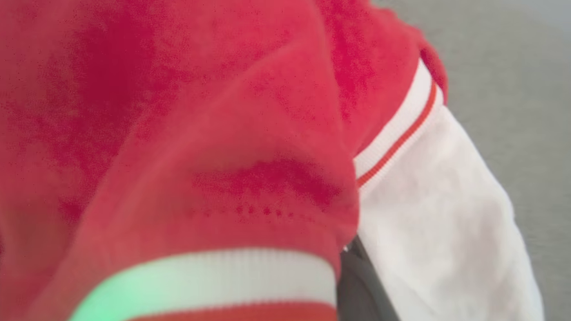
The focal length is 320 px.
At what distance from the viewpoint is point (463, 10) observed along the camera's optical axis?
0.212 m

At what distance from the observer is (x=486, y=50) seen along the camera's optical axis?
199mm

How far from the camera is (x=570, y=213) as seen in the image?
16.5 cm

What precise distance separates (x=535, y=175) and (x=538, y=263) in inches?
2.01

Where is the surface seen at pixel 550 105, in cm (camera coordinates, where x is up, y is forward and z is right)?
(3.8, 19.5, 17.8)

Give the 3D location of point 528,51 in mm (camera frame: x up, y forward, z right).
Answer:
(79, 211, 174)

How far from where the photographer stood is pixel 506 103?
0.605 ft

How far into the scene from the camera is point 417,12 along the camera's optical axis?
0.654 ft

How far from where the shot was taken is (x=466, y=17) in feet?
0.687

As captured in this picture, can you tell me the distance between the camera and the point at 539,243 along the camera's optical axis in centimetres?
15.4

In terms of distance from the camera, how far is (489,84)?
187 mm

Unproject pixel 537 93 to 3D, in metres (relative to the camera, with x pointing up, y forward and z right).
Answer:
(0.046, 0.196, 0.168)

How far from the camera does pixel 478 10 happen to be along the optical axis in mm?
216
